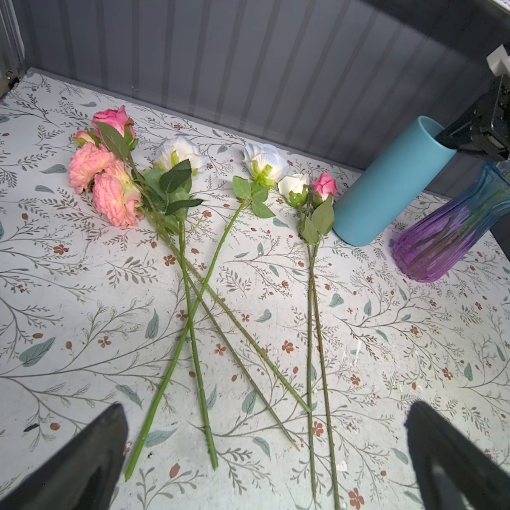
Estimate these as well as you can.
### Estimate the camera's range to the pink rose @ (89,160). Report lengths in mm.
376

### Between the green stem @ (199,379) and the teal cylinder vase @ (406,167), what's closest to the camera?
green stem

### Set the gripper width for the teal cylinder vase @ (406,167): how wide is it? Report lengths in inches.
3.5

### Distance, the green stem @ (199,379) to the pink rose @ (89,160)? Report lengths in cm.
29.9

